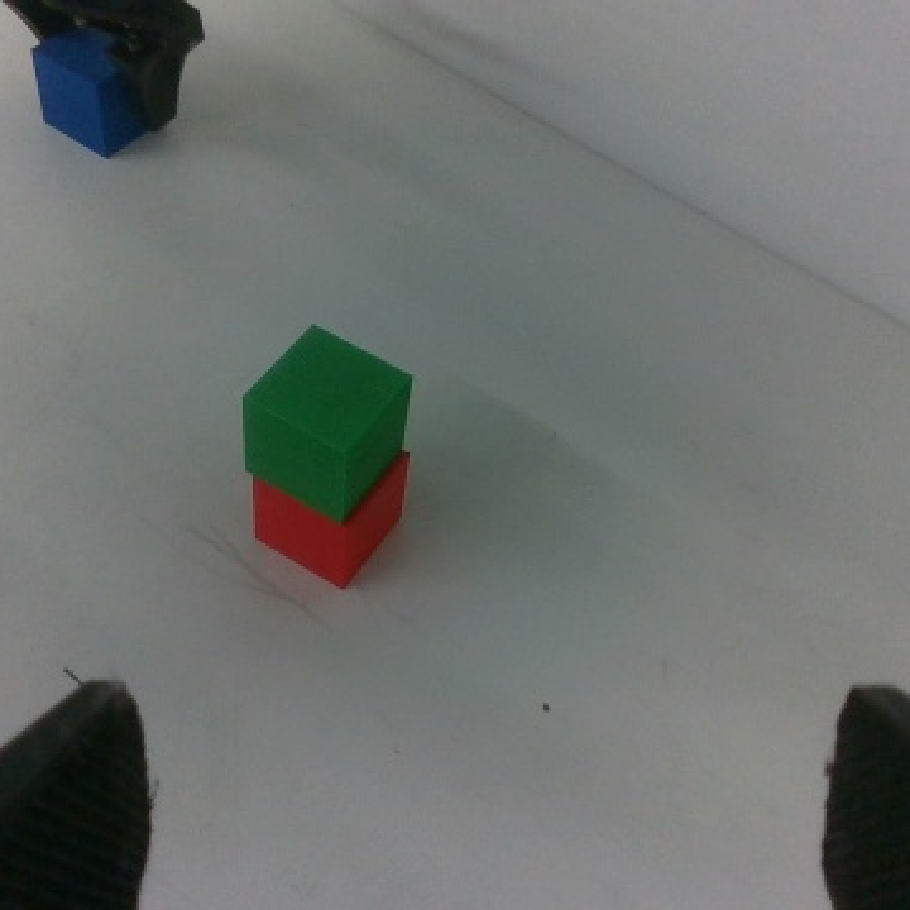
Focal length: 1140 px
Query: What's the actual width across the green cube near (324, 405)?
Result: 6.6 cm
Query: What's the spatial distance between the green cube near (324, 405) and the red cube near (332, 544)?
Result: 7.3 cm
